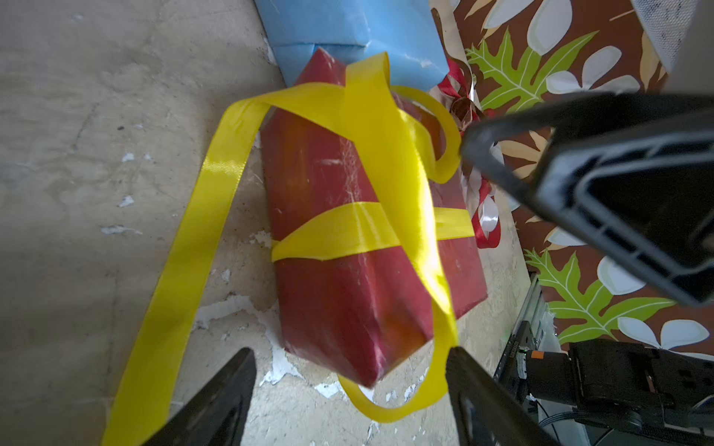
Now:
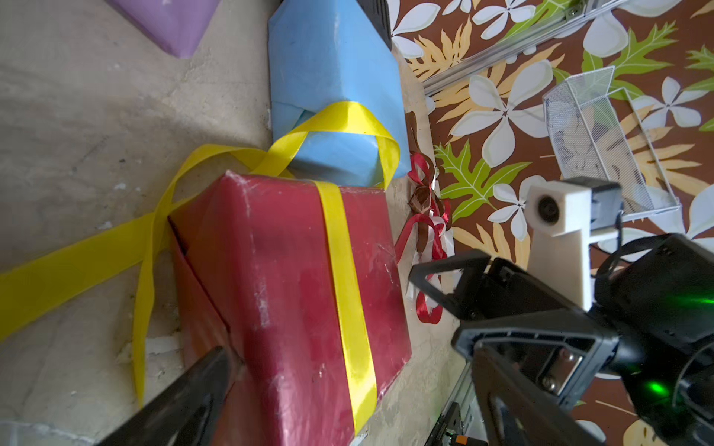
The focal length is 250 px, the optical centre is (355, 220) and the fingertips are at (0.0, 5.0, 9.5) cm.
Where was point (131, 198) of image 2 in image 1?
[144, 168]
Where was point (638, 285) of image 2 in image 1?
out of view
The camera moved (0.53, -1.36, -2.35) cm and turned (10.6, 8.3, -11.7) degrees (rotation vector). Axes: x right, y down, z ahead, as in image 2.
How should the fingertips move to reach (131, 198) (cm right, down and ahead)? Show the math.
Same point in image 1: (144, 168)
Lens distortion: small
Without the rotation = (144, 168) rotated by (-10.6, -8.3, 11.7) degrees = (96, 161)
Shift in y = 161 - 198 = -37 px
Pixels from centre = 161 - 220 = -59 px
Depth = (focal length * move down - pixels from centre * move ahead) / shift = (250 * (-1.36) - (-59) * (-2.35)) / (-37) = (-340 - 138.65) / (-37) = -478.65 / (-37) = 12.9 cm
Right of the camera = (x - centre x) * depth / focal length = (131 - 355) * 12.9 / 250 = -11.6 cm
Down from the camera = (y - centre y) * depth / focal length = (198 - 220) * 12.9 / 250 = -1.1 cm
Offset = (right, down, depth) - fingertips = (-11.6, -1.1, 12.9) - (0.0, 5.0, 9.5) = (-11.6, -6.1, 3.4) cm
Would closing now pinch that exact spot? no
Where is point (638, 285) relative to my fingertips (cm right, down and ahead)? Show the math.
Same point in image 1: out of view, so can't triangulate
Depth by eye: about 19.3 cm
Right of the camera: about 21.9 cm
Down from the camera: about 4.7 cm
Offset = (right, down, depth) - fingertips = (21.9, 4.7, 19.3) - (0.0, 5.0, 9.5) = (21.9, -0.3, 9.8) cm
Would closing now pinch that exact spot? no
